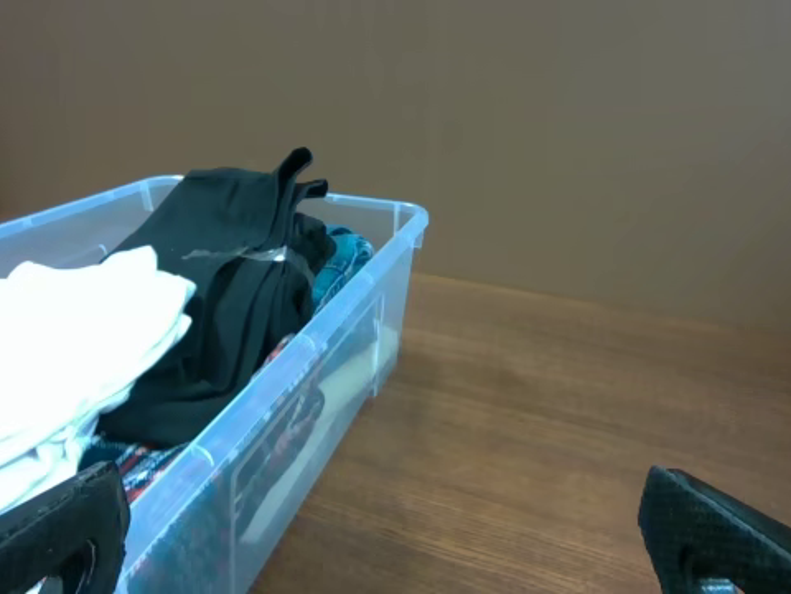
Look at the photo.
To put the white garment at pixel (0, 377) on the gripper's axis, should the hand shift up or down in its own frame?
down
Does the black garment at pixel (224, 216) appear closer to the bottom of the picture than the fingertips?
no
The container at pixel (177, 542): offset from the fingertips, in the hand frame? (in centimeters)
left by 7.3 cm, down by 7.6 cm, forward by 5.3 cm
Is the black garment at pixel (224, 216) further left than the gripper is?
yes
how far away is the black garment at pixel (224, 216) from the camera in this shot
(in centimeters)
42.5 cm
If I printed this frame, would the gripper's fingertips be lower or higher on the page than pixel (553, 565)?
higher
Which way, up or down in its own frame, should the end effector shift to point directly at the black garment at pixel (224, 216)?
down
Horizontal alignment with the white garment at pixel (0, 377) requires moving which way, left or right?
left
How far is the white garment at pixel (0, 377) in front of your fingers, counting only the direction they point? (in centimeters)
13.1 cm
